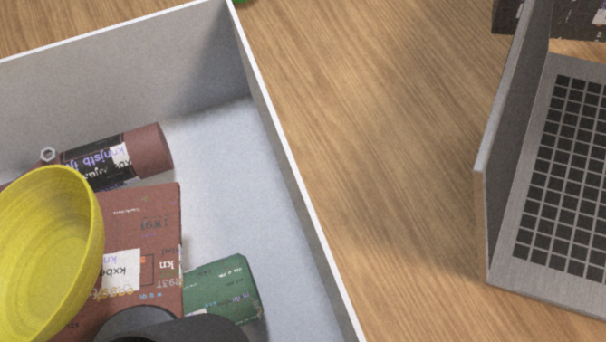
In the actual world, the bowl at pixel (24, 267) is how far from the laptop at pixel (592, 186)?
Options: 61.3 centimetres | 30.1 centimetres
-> 61.3 centimetres
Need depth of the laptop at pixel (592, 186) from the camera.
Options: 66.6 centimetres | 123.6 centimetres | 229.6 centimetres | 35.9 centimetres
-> 66.6 centimetres
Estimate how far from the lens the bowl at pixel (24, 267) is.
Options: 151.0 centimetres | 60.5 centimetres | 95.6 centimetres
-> 60.5 centimetres
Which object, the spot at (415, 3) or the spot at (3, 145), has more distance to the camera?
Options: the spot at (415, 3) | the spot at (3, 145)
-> the spot at (415, 3)
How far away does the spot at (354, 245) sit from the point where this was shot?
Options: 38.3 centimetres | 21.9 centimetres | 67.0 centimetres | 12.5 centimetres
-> 67.0 centimetres
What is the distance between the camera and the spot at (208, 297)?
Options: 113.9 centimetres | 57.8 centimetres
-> 57.8 centimetres
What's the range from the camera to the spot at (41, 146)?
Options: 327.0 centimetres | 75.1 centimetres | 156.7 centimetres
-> 75.1 centimetres
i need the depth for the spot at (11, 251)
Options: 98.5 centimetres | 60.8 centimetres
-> 60.8 centimetres
